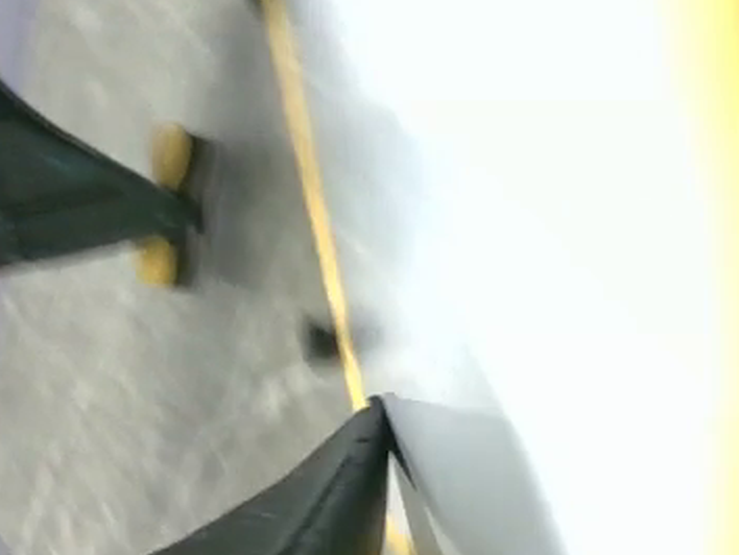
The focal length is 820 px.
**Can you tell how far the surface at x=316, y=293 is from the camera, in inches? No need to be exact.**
14 in.

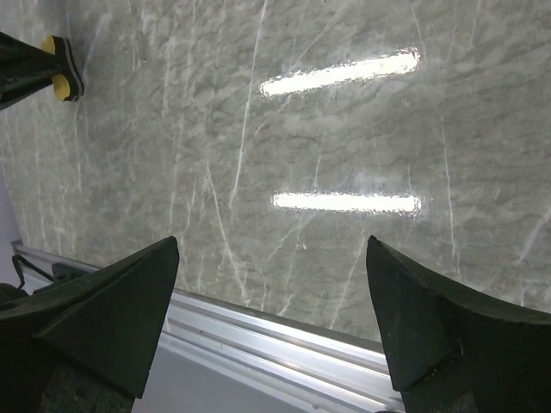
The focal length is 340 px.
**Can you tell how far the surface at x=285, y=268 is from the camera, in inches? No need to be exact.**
12 in.

